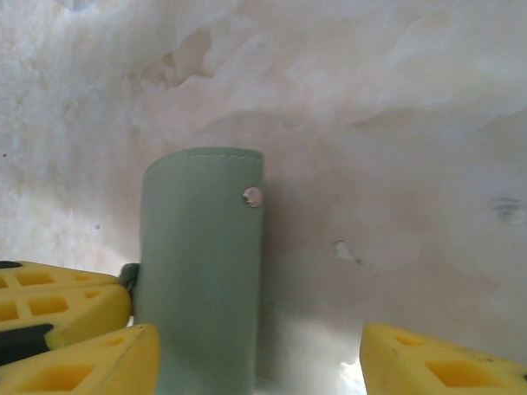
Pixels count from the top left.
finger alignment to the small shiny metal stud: Left by 0.1 inches, up by 1.1 inches
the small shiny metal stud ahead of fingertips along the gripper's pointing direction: 1.4 inches
